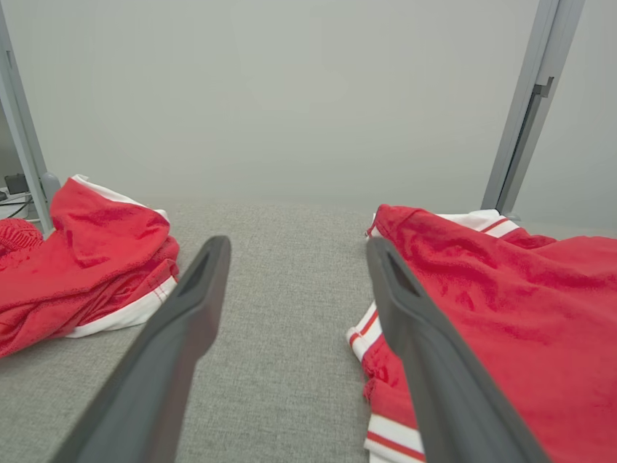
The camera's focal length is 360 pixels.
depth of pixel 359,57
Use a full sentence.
The camera sees pixel 359,57 at a depth of 24.1 inches.
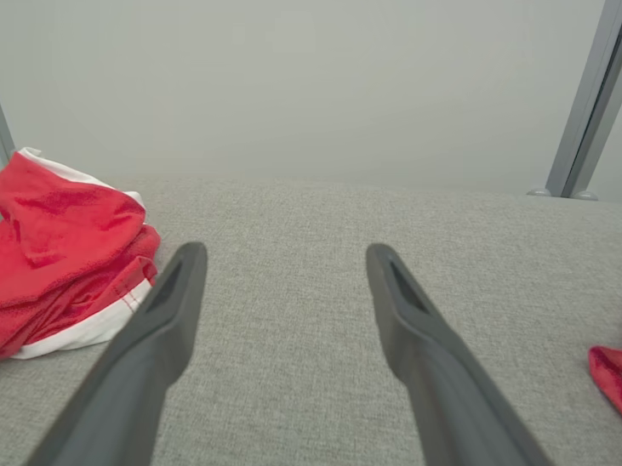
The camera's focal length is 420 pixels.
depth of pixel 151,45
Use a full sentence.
The camera sees pixel 151,45 at a depth of 25.7 inches.
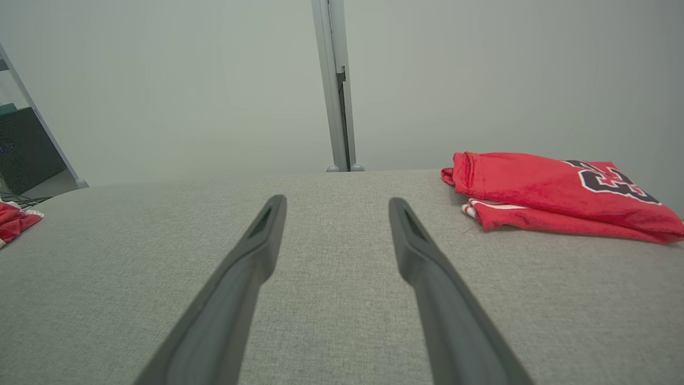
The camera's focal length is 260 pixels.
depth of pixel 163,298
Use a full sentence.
The camera sees pixel 163,298 at a depth of 9.4 inches.
